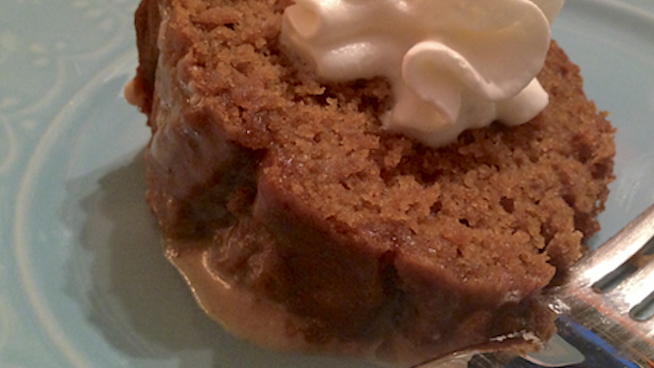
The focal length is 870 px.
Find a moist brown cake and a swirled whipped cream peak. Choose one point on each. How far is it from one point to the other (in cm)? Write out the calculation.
Moist brown cake: at (345, 179), depth ~ 14.0 cm
Swirled whipped cream peak: at (424, 18), depth ~ 14.9 cm
Gap across the image ~ 3.0 cm
Depth gap = 14.9 - 14.0 = 0.9 cm
Straight-line distance = sqrt(gap across the image**2 + depth gap**2) = sqrt(3.0**2 + 0.9**2) = 3.1 cm
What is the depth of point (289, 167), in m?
0.138
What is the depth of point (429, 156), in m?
0.151
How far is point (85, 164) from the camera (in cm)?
17.3
